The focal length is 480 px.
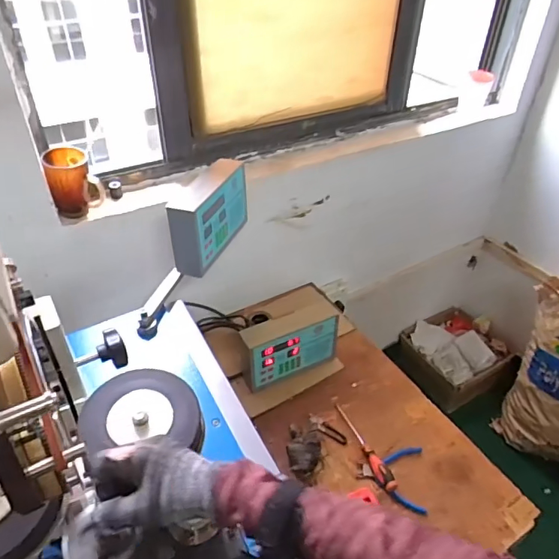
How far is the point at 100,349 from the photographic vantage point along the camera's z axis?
74.0 centimetres

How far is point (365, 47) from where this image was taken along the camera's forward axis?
1.151 m

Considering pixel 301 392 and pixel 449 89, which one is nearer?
pixel 301 392

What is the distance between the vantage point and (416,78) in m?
1.782

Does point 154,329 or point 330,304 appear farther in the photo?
point 330,304

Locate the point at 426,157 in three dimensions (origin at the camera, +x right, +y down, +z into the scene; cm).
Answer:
(50.0, -41.3, 162.3)

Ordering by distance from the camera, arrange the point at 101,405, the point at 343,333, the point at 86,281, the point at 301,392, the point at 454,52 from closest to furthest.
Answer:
1. the point at 101,405
2. the point at 86,281
3. the point at 301,392
4. the point at 343,333
5. the point at 454,52

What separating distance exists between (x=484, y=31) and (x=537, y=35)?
169 millimetres

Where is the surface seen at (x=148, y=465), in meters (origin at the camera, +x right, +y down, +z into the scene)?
(-0.116, 0.165, 0.433)

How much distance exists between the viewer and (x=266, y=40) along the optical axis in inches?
40.93

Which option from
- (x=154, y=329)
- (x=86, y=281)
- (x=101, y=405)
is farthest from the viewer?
(x=86, y=281)

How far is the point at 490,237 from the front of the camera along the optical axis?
1769 millimetres

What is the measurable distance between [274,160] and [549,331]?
0.963m

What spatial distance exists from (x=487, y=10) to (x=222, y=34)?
2.887 ft

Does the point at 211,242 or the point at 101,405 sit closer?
the point at 101,405

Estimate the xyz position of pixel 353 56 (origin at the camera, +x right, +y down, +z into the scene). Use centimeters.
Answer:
(17.9, -53.5, 114.7)

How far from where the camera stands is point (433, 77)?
1.697 m

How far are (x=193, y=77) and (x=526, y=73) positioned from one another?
38.06 inches

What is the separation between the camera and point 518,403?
1577 mm

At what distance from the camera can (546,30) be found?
4.211ft

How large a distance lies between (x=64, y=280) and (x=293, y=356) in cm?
50.8

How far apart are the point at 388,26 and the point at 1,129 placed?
880 mm

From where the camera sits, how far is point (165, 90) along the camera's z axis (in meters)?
0.955
